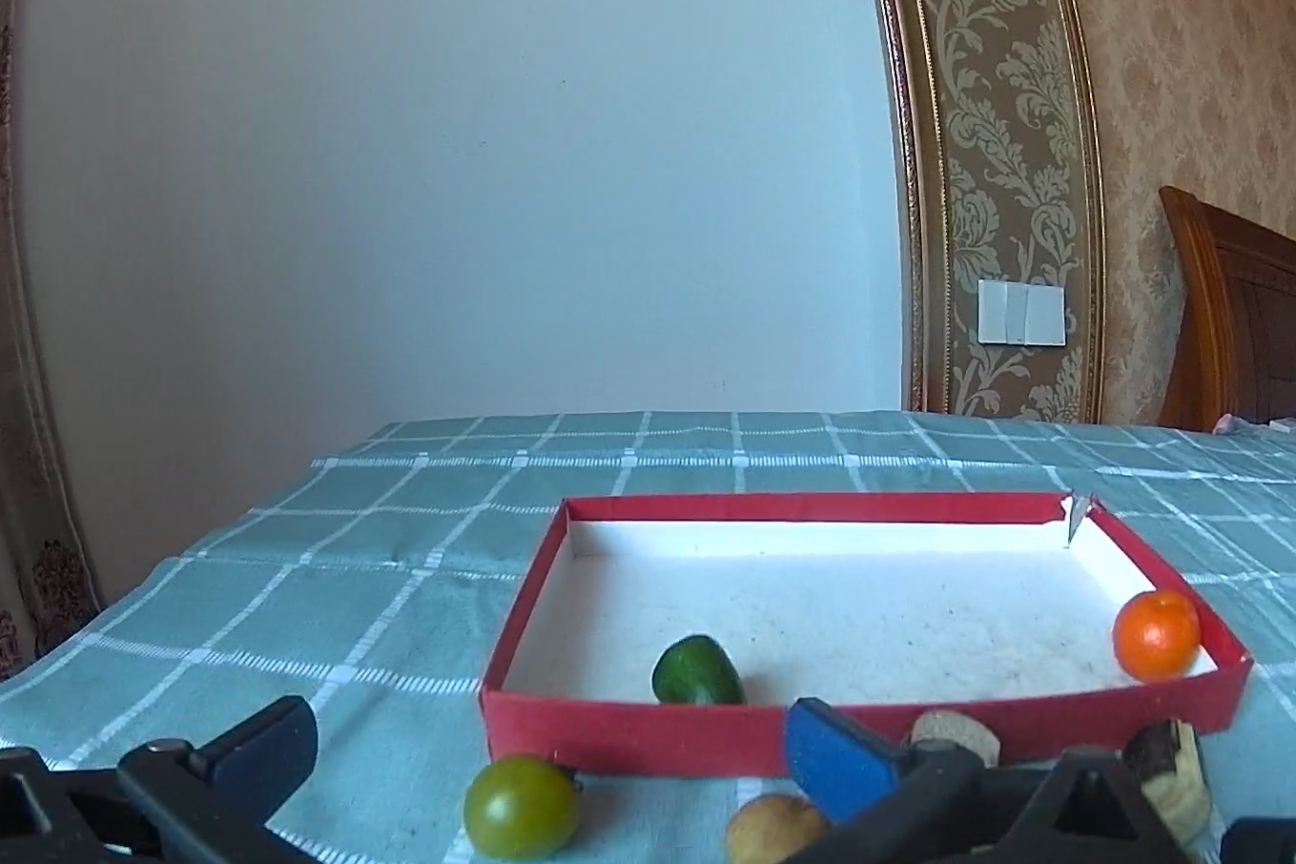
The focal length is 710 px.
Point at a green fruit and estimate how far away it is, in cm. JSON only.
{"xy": [699, 672], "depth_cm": 23.8}
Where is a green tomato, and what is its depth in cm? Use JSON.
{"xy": [521, 806], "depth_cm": 19.4}
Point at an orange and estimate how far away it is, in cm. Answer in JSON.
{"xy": [1157, 634], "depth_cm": 21.6}
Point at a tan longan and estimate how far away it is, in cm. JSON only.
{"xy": [775, 833], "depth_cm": 17.8}
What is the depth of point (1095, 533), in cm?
32.3
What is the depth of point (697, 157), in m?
0.809
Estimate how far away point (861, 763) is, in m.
0.104
